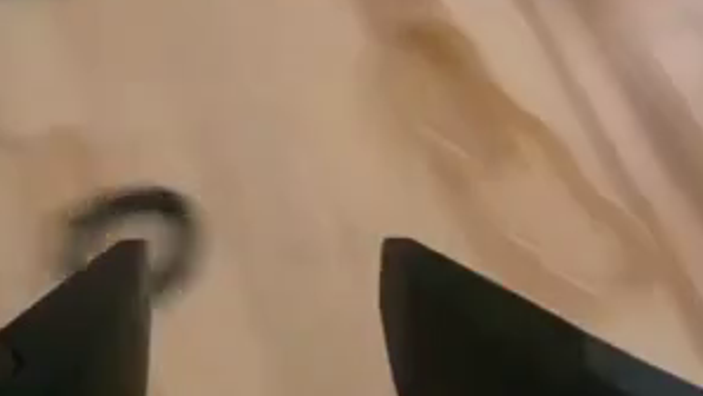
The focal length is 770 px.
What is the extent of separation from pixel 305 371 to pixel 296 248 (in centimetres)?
4.8

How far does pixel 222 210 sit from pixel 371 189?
0.063 meters

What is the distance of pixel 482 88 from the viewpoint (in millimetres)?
358

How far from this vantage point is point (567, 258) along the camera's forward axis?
1.113 feet

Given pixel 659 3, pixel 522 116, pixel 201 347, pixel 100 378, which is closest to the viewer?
pixel 100 378

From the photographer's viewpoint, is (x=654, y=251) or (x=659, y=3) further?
(x=659, y=3)

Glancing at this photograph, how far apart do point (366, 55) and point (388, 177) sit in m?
0.059

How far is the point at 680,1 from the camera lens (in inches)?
15.93

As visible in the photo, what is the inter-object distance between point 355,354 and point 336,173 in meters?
0.074

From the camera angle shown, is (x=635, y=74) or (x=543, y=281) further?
(x=635, y=74)

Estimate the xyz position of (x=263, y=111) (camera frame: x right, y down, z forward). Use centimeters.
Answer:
(-3.8, -3.7, 32.7)

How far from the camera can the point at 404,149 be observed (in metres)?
0.338

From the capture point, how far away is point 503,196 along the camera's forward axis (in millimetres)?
342

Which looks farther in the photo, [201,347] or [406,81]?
[406,81]

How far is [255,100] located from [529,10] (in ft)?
0.472

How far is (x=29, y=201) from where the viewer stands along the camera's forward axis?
28.7cm

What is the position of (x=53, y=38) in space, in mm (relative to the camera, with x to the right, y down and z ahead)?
(-130, -69, 313)

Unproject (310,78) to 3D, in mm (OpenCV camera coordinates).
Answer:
(-19, -53, 338)

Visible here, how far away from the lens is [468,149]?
0.346 m

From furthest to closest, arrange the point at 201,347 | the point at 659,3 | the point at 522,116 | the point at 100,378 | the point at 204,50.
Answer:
the point at 659,3 > the point at 522,116 > the point at 204,50 > the point at 201,347 > the point at 100,378

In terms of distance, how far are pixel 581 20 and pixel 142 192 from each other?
8.91 inches

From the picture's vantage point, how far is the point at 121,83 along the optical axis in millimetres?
315

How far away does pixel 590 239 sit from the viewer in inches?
13.59
